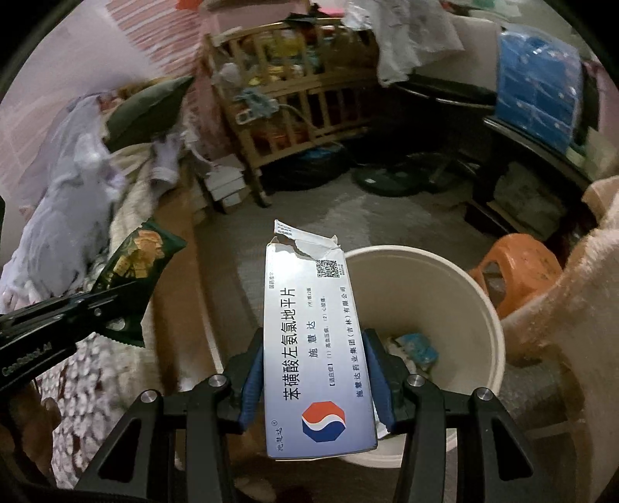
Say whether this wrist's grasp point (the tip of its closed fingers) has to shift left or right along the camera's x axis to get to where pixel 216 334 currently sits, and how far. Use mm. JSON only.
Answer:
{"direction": "left", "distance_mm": 83}

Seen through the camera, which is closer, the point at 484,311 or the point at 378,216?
the point at 484,311

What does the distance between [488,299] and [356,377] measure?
0.784ft

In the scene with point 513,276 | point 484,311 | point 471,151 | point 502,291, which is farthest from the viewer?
point 471,151

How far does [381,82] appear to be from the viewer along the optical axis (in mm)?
642

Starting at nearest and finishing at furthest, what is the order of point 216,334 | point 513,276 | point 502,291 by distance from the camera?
point 216,334 → point 513,276 → point 502,291

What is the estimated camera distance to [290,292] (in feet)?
0.381

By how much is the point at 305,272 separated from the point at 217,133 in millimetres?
1454

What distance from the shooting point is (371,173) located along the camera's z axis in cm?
103.4

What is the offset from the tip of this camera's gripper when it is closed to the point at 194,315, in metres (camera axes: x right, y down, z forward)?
(-0.107, 0.001, 0.068)

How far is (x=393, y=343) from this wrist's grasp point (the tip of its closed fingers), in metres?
0.360

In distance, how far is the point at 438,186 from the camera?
3.042 feet

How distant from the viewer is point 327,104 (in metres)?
0.855

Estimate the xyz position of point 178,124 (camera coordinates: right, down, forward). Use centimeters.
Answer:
(-30.1, -34.2, 40.1)

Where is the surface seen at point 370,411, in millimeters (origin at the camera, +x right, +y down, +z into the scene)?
(24, 56, 84)

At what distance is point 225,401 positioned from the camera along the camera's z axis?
0.069m

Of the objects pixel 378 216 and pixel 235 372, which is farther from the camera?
pixel 378 216

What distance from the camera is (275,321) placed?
0.107 m

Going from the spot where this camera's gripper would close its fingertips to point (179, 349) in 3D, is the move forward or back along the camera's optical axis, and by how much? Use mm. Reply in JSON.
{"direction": "forward", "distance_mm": 46}

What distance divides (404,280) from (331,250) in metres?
0.229

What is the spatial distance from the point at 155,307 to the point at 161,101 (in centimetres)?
38.2

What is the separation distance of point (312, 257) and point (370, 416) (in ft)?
0.280

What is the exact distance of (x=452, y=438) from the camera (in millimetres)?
152

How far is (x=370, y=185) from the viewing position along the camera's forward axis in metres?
0.985

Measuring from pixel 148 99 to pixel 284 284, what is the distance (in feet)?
1.524

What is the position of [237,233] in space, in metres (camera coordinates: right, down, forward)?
(-0.317, -0.174, 0.987)

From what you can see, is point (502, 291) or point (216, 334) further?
point (502, 291)
